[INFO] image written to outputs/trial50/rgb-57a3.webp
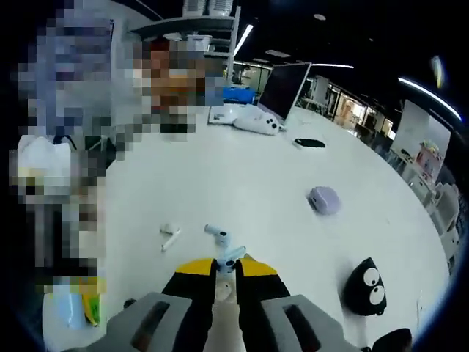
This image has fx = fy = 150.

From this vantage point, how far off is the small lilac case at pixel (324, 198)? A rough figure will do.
It's 0.20 meters away.
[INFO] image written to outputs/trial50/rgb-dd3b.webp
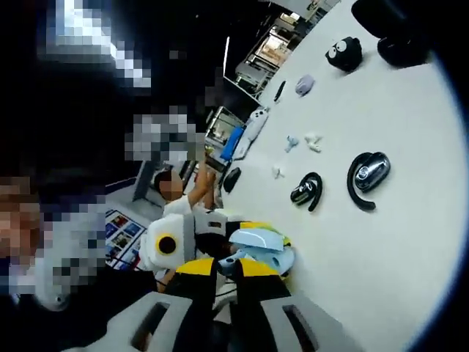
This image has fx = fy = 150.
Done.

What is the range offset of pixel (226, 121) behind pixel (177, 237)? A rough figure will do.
About 5.61 meters further away.
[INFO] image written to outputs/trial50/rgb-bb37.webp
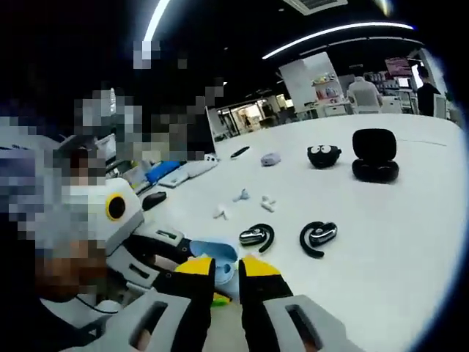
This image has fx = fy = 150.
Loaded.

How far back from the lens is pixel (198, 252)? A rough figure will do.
That's 0.13 meters.
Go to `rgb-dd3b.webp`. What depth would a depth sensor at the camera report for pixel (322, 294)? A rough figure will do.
The camera is 0.07 meters from pixel (322, 294).
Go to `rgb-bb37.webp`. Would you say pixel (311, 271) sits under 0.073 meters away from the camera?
nope
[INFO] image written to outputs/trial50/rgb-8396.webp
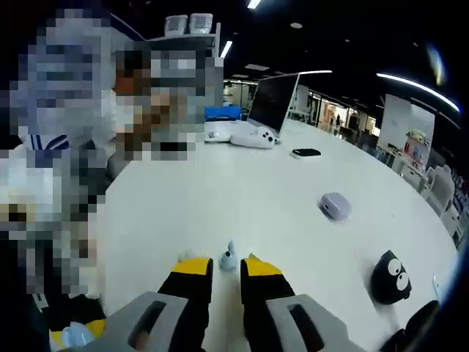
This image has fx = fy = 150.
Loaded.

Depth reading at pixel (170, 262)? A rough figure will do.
0.13 meters, roughly.
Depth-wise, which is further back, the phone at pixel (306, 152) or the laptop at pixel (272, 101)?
I'd go with the laptop.
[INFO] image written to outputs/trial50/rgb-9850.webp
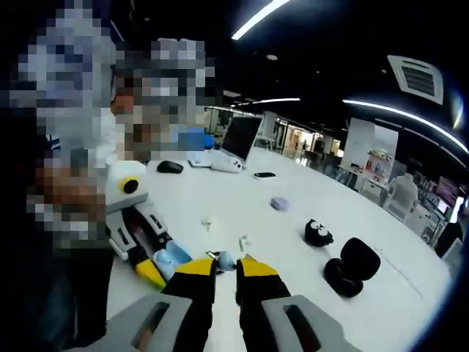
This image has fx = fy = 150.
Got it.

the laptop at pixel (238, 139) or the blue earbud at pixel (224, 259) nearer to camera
I'd say the blue earbud.
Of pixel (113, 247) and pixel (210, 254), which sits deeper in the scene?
That would be pixel (210, 254).
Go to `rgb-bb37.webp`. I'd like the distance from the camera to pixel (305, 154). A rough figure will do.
The camera is 0.36 meters from pixel (305, 154).
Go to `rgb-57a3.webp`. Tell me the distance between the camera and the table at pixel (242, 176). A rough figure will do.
The camera is 0.25 meters from the table at pixel (242, 176).
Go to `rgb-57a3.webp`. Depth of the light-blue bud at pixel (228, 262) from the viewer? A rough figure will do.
About 0.12 meters.
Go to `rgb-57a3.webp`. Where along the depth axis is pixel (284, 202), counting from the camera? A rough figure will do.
0.21 meters or so.
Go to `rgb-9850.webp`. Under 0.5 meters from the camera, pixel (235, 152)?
nope
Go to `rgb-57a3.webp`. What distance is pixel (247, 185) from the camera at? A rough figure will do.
Estimated at 0.24 meters.
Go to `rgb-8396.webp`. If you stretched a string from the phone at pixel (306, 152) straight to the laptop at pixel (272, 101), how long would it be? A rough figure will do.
Around 0.26 meters, point to point.
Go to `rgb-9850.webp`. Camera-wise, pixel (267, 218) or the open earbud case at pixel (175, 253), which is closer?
The open earbud case at pixel (175, 253).
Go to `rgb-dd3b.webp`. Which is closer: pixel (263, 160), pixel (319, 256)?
Going with pixel (319, 256).
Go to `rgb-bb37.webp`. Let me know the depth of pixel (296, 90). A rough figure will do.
The depth is 3.70 meters.
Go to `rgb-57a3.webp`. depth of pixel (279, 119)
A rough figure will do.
Pixel (279, 119) sits about 0.48 meters away.
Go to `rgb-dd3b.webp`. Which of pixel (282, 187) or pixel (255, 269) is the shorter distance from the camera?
Going with pixel (255, 269).
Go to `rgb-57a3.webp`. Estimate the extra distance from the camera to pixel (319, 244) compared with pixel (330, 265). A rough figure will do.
It's 0.02 meters farther away.
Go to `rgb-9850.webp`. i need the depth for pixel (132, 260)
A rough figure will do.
Depth: 0.14 meters.
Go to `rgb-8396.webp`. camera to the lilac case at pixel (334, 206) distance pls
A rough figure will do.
Around 0.19 meters.
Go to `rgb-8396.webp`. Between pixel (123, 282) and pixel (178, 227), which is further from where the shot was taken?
Farther: pixel (178, 227)
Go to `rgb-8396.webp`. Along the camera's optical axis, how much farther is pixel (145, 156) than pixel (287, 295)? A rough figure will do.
Something like 0.29 meters.
